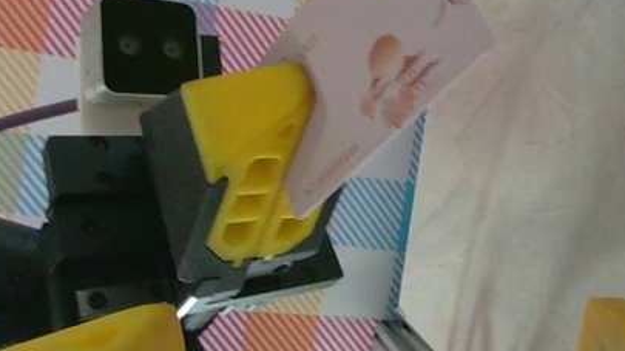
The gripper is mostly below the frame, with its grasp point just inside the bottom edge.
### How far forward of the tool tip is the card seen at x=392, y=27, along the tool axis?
7.9 cm along the approach axis.

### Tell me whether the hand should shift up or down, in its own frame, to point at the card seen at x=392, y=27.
Move the gripper up.

